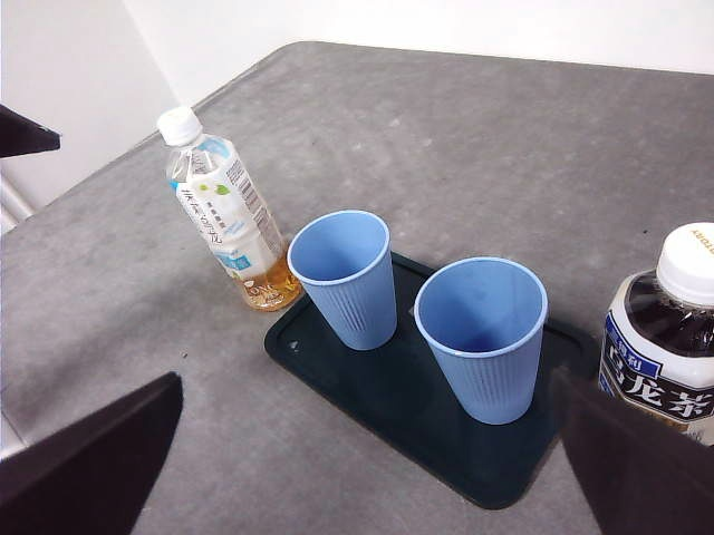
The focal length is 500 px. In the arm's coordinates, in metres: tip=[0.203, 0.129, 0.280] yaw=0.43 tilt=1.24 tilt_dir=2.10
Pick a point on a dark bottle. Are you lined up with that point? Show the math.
Dark bottle: pixel (669, 336)
Spot straight below the gripper: below the picture
Gap right in the picture ≈ 0.103 m
Gap up in the picture ≈ 0.063 m
Picture right, in the arm's axes = (cos(yaw), sin(yaw)) = (cos(0.43), sin(0.43)) = (0.909, 0.417)
Picture up, in the arm's axes = (-sin(yaw), cos(yaw)) = (-0.417, 0.909)
Move = gap right × picture right + gap up × picture up = 0.103 × (0.909, 0.417) + 0.063 × (-0.417, 0.909) = (0.067, 0.100) m
Target = tip + move = (0.203, 0.129) + (0.067, 0.100) = (0.270, 0.229) m
Distance to move = √(0.067² + 0.100²) = 0.120 m
Lined up (within 0.02 m)? 0.120 ≥ 0.02, so no
